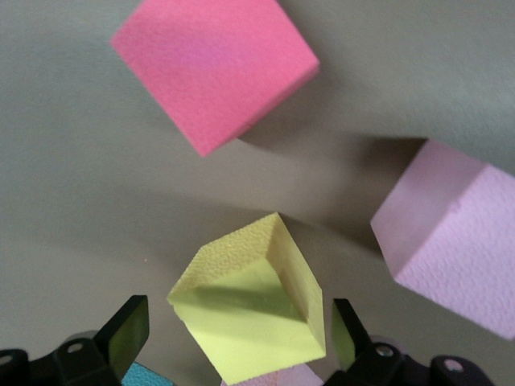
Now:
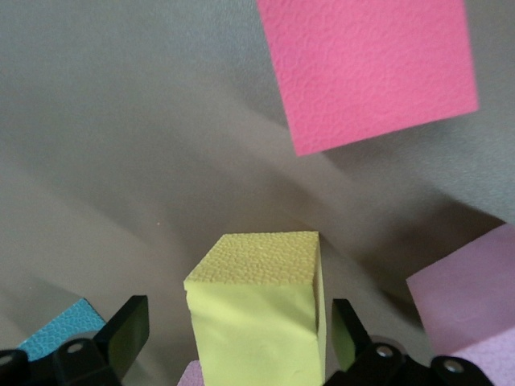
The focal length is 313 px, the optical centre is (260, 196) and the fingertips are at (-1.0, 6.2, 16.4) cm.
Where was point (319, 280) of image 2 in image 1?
[285, 252]
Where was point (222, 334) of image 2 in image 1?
[216, 330]
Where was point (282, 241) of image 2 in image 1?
[247, 232]
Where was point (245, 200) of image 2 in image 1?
[206, 210]
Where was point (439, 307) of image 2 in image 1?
[392, 234]
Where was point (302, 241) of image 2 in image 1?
[263, 225]
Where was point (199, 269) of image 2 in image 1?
[178, 283]
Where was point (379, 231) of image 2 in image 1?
[327, 189]
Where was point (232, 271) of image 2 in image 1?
[205, 273]
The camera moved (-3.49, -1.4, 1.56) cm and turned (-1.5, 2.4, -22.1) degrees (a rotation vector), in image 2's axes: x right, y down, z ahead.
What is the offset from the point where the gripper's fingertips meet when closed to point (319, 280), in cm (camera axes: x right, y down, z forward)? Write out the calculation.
Same point in image 1: (285, 252)
Lens distortion: small
With the camera's turn undone = (285, 252) rotated by (1.5, -2.4, 22.1) degrees = (251, 246)
Disparity in x = 251 − 319 = -68 px
Pixels from centre = 251 − 260 = -9 px
Depth = (focal length × move right − pixels from centre × move ahead) ÷ disparity = (313 × (-3.49) − (-9) × 1.56) ÷ (-68) = (-1092.37 − (-14.04)) ÷ (-68) = -1078.33 ÷ (-68) = 15.9 cm
Right of the camera = (x − centre x) × depth ÷ focal length = (319 − 260) × 15.9 ÷ 313 = 3.0 cm
Down from the camera = (y − centre y) × depth ÷ focal length = (280 − 196) × 15.9 ÷ 313 = 4.3 cm
From the fingertips = (right, down, depth) − fingertips = (3.0, 4.3, 15.9) − (-1.0, 6.2, 16.4) = (4.0, -1.9, -0.5) cm
Between the fingers? no
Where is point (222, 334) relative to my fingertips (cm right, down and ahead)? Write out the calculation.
Same point in image 1: (216, 330)
Lens distortion: small
With the camera's turn undone = (216, 330) rotated by (1.5, -2.4, 22.1) degrees = (158, 293)
Disparity in x = 158 − 222 = -64 px
Pixels from centre = 158 − 260 = -102 px
Depth = (focal length × move right − pixels from centre × move ahead) ÷ disparity = (313 × (-3.49) − (-102) × 1.56) ÷ (-64) = (-1092.37 − (-159.12)) ÷ (-64) = -933.25 ÷ (-64) = 14.6 cm
Right of the camera = (x − centre x) × depth ÷ focal length = (222 − 260) × 14.6 ÷ 313 = -1.8 cm
Down from the camera = (y − centre y) × depth ÷ focal length = (334 − 196) × 14.6 ÷ 313 = 6.4 cm
From the fingertips = (right, down, depth) − fingertips = (-1.8, 6.4, 14.6) − (-1.0, 6.2, 16.4) = (-0.8, 0.2, -1.8) cm
Between the fingers? yes
